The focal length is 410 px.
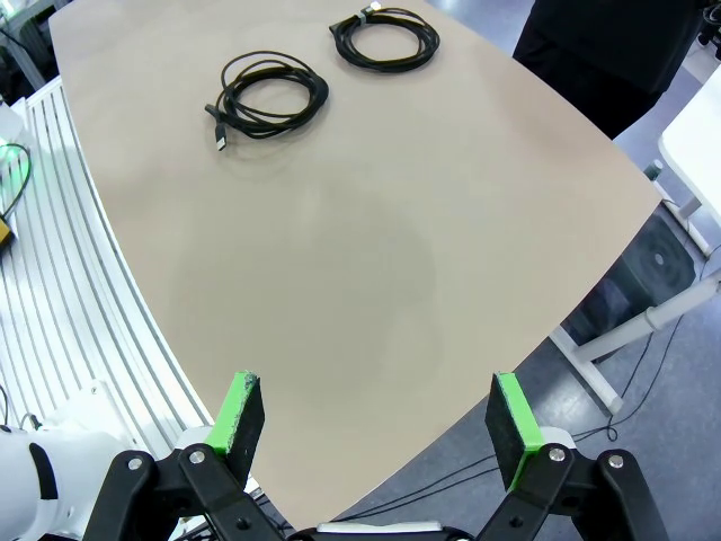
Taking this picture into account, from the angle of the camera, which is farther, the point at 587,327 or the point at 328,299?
the point at 587,327

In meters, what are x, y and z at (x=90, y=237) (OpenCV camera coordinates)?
(-0.449, -0.070, 0.562)

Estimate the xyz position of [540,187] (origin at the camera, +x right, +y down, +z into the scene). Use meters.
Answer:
(0.207, -0.107, 0.435)

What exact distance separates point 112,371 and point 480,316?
486 millimetres

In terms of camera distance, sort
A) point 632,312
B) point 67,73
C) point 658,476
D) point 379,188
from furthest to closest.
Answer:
point 658,476, point 632,312, point 67,73, point 379,188

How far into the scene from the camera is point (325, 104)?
18.61 inches

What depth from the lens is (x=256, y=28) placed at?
0.542 meters

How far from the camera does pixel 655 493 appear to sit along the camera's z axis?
1.054 m

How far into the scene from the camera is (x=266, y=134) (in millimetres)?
443

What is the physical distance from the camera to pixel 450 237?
0.406m

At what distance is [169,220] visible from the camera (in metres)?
0.408

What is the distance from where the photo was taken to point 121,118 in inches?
18.48

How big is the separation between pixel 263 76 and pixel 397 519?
1.194 metres

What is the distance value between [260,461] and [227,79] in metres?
0.479

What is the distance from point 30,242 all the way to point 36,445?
0.452 metres

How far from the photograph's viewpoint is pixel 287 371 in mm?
352

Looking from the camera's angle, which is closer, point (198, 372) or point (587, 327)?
point (198, 372)

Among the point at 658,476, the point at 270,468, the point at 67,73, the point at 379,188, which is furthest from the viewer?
the point at 658,476

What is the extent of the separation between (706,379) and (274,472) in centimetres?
175.7

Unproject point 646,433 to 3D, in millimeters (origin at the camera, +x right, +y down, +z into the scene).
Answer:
(1026, 556, 1139)

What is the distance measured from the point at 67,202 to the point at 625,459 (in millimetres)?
812

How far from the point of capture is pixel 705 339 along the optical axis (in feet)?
4.148

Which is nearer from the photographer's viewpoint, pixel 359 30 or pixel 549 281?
pixel 549 281
